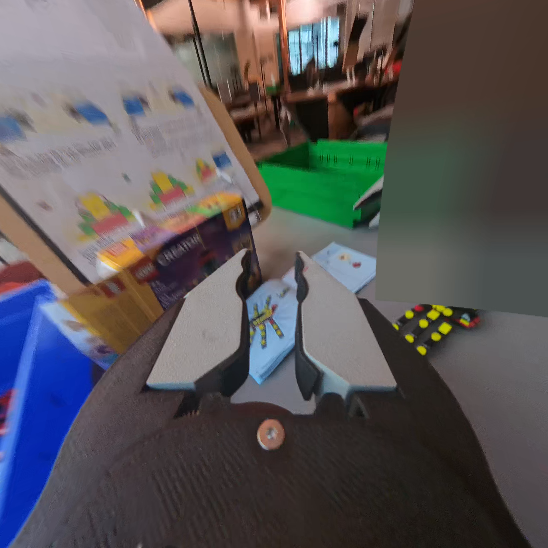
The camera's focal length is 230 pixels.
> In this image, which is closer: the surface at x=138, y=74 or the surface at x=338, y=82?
the surface at x=138, y=74
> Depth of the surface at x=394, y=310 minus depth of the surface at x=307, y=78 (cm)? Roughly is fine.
-307 centimetres
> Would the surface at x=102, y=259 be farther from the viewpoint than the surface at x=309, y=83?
no
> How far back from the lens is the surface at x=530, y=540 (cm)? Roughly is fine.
14 centimetres
